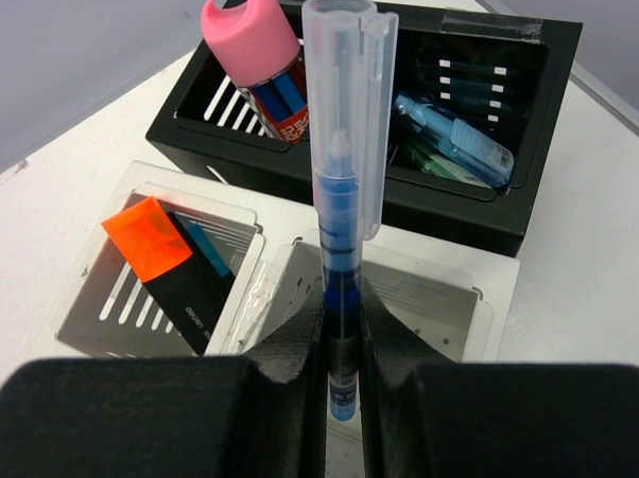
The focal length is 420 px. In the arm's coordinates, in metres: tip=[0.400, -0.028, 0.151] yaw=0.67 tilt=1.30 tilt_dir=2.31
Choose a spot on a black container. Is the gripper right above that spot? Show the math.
Black container: pixel (531, 128)
Spot straight below the gripper: (400, 340)
Error right in the image ≈ 0.075 m
Error up in the image ≈ 0.062 m
Image right, in the arm's axes = (cos(yaw), sin(yaw)) = (cos(0.67), sin(0.67)) = (0.784, 0.621)
Image up, in the arm's axes = (-sin(yaw), cos(yaw)) = (-0.621, 0.784)
Move = error right × image right + error up × image up = 0.075 × (0.784, 0.621) + 0.062 × (-0.621, 0.784) = (0.020, 0.095) m
Goal = tip + move = (0.400, -0.028) + (0.020, 0.095) = (0.420, 0.067) m
Length of the move = √(0.020² + 0.095²) = 0.097 m
Lined up (within 0.02 m)? 0.097 ≥ 0.02, so no
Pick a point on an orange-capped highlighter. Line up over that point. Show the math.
Orange-capped highlighter: pixel (149, 240)
Spot straight below the gripper: (400, 340)
Error right in the image ≈ -0.092 m
Error up in the image ≈ 0.027 m
Image right, in the arm's axes = (cos(yaw), sin(yaw)) = (cos(0.67), sin(0.67)) = (0.784, 0.621)
Image up, in the arm's axes = (-sin(yaw), cos(yaw)) = (-0.621, 0.784)
Move = error right × image right + error up × image up = -0.092 × (0.784, 0.621) + 0.027 × (-0.621, 0.784) = (-0.089, -0.036) m
Goal = tip + move = (0.400, -0.028) + (-0.089, -0.036) = (0.311, -0.064) m
Length of the move = √((-0.089)² + (-0.036)²) = 0.096 m
Already lined up (within 0.02 m)? 0.096 ≥ 0.02, so no
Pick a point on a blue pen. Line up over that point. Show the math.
Blue pen: pixel (342, 181)
Spot straight below the gripper: (400, 340)
Error right in the image ≈ 0.017 m, ignoring height (the point only appears left of the landing spot because of the viewpoint)
Error up in the image ≈ 0.003 m
Image right, in the arm's axes = (cos(yaw), sin(yaw)) = (cos(0.67), sin(0.67)) = (0.784, 0.621)
Image up, in the arm's axes = (-sin(yaw), cos(yaw)) = (-0.621, 0.784)
Move = error right × image right + error up × image up = 0.017 × (0.784, 0.621) + 0.003 × (-0.621, 0.784) = (0.011, 0.013) m
Goal = tip + move = (0.400, -0.028) + (0.011, 0.013) = (0.411, -0.015) m
Length of the move = √(0.011² + 0.013²) = 0.017 m
Already lined up (within 0.02 m)? 0.017 < 0.02, so yes
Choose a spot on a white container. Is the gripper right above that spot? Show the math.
White container: pixel (499, 287)
Spot straight below the gripper: (400, 340)
Error right in the image ≈ 0.054 m
Error up in the image ≈ -0.003 m
Image right, in the arm's axes = (cos(yaw), sin(yaw)) = (cos(0.67), sin(0.67)) = (0.784, 0.621)
Image up, in the arm's axes = (-sin(yaw), cos(yaw)) = (-0.621, 0.784)
Move = error right × image right + error up × image up = 0.054 × (0.784, 0.621) + (-0.003) × (-0.621, 0.784) = (0.044, 0.031) m
Goal = tip + move = (0.400, -0.028) + (0.044, 0.031) = (0.444, 0.003) m
Length of the move = √(0.044² + 0.031²) = 0.054 m
Lined up (within 0.02 m)? 0.054 ≥ 0.02, so no
